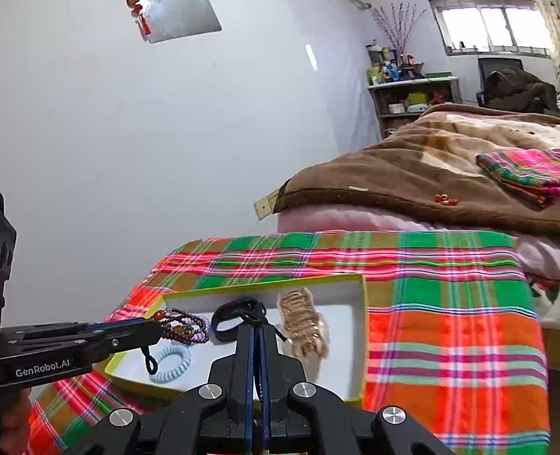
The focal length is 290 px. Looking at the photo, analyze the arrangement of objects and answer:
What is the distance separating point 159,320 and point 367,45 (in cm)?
270.5

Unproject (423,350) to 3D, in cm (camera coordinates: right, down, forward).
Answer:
(12.9, 10.3, 21.2)

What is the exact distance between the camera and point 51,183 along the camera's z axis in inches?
28.25

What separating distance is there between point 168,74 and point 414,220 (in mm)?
1045

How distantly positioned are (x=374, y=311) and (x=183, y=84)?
113.3 cm

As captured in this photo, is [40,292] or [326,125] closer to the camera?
[40,292]

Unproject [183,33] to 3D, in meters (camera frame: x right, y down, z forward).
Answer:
(-0.388, -0.866, 0.985)

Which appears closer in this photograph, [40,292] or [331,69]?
[40,292]

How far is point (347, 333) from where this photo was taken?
260mm

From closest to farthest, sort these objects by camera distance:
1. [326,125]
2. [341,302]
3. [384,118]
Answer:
[341,302], [326,125], [384,118]

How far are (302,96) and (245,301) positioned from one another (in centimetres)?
148.6

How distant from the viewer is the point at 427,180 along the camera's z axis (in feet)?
1.868

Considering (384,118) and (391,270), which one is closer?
(391,270)

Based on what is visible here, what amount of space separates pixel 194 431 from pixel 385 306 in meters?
0.261

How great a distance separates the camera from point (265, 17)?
130.2 cm

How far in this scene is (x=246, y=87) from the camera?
49.48 inches

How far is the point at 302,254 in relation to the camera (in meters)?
0.416

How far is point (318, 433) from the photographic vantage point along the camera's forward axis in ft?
0.185

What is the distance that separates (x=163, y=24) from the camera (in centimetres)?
91.6

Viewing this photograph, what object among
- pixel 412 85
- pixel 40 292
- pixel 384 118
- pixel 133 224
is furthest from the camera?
pixel 384 118

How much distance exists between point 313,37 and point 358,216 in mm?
1643

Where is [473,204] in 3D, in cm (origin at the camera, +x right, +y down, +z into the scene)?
(37.1, -5.6, 45.6)

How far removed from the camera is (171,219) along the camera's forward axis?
1.064m
